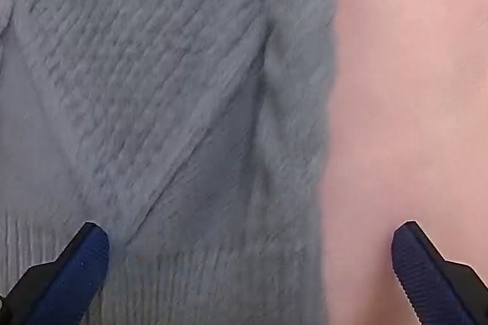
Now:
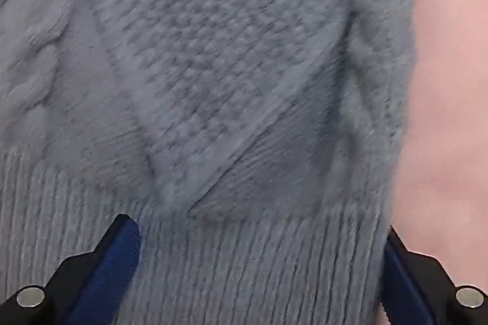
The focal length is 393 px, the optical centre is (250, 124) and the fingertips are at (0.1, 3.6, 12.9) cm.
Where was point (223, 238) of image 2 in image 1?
[160, 273]
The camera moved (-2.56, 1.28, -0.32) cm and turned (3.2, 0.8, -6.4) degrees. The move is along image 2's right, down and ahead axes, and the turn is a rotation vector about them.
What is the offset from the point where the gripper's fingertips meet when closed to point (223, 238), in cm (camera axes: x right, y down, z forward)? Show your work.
Match in image 1: (160, 273)
Lens distortion: too large to triangulate
Depth by eye ~ 10.4 cm
Right of the camera = (x - centre x) * depth / focal length = (223 - 250) * 10.4 / 393 = -0.7 cm
Down from the camera = (y - centre y) * depth / focal length = (238 - 124) * 10.4 / 393 = 3.0 cm
Offset = (right, down, depth) - fingertips = (-0.7, 3.0, 10.4) - (0.1, 3.6, 12.9) = (-0.8, -0.6, -2.5) cm
Would the fingertips close on that exact spot? maybe
